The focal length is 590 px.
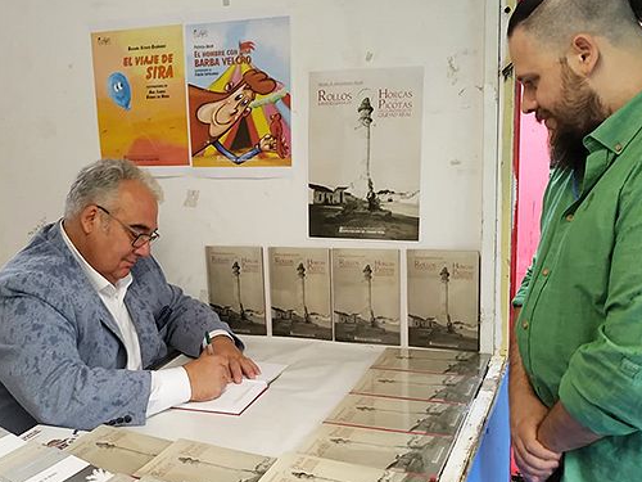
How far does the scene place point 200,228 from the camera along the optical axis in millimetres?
1771

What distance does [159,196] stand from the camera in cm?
156

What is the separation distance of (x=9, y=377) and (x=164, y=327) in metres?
0.50

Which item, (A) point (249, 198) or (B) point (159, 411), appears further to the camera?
(A) point (249, 198)

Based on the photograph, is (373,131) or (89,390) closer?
(89,390)

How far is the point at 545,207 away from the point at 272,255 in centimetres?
78

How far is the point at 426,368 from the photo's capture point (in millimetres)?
1458

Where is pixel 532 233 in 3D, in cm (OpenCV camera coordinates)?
(75, -3, 208)

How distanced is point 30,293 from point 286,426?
0.62m

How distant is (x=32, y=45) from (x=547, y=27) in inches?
62.3

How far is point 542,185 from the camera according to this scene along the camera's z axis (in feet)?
7.28

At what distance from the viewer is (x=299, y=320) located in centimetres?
169

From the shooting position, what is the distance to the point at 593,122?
3.14 ft

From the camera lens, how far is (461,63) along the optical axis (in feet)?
4.77

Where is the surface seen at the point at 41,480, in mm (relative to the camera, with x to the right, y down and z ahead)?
(-437, 374, 950)

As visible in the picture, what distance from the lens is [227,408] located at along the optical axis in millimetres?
1296

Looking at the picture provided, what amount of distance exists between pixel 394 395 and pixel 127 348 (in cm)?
69

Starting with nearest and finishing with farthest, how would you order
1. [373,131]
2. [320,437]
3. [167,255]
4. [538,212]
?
[320,437] < [373,131] < [167,255] < [538,212]

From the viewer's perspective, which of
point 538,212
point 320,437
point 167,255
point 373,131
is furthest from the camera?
point 538,212

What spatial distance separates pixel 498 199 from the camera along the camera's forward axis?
4.79ft

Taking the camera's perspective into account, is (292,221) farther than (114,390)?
Yes

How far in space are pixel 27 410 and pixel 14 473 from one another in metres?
0.33

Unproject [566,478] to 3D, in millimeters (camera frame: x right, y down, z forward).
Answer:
(408, 394, 976)
